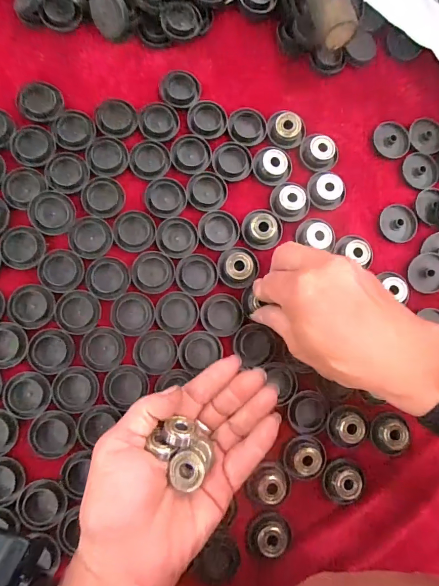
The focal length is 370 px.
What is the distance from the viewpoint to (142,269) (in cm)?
28.6

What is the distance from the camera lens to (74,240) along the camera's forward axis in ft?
0.915

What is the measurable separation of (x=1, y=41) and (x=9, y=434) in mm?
304

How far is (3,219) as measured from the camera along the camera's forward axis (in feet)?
0.906

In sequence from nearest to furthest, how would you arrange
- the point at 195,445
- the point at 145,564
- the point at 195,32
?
the point at 145,564
the point at 195,445
the point at 195,32

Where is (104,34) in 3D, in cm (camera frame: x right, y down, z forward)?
(-9.1, -20.6, 29.3)

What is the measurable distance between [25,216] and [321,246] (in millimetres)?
231

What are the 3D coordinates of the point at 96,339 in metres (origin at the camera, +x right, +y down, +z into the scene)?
(-0.092, 0.035, 0.277)

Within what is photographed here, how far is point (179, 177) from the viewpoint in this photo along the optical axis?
0.299 meters

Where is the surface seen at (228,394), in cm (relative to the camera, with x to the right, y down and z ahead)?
(0.6, 6.7, 24.0)

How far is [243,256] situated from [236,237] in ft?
0.061

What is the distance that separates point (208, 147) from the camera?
0.303 m

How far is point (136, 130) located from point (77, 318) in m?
0.156

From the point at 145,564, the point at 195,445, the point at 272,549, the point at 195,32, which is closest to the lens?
the point at 145,564

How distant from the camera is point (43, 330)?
274 mm

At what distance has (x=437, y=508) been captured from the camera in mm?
293

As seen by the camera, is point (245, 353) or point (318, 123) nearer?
point (245, 353)

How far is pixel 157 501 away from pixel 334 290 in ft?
0.503

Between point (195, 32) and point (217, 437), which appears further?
point (195, 32)

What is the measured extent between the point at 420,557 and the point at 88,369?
11.80 inches

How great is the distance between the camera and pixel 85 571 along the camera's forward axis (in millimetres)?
181

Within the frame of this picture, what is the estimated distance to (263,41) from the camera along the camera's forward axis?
32.2cm
